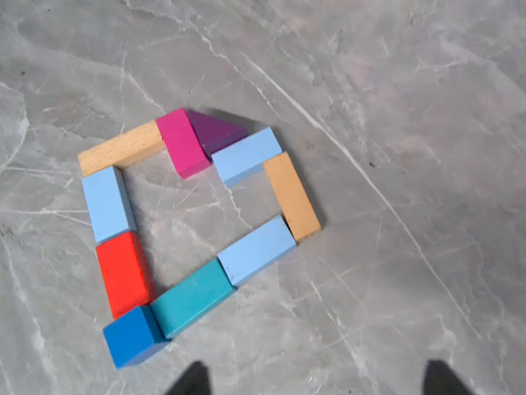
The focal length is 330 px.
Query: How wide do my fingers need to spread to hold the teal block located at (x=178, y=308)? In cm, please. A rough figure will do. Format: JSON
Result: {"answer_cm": 3}
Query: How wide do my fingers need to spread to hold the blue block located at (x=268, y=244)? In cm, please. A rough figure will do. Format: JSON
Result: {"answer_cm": 3}
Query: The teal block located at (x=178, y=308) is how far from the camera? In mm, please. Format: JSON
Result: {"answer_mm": 267}
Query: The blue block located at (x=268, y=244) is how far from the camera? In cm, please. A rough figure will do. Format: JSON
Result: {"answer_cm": 28}
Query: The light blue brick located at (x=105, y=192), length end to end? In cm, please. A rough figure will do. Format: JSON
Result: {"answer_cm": 6}
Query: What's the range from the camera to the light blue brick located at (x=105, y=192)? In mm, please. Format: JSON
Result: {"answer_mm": 300}
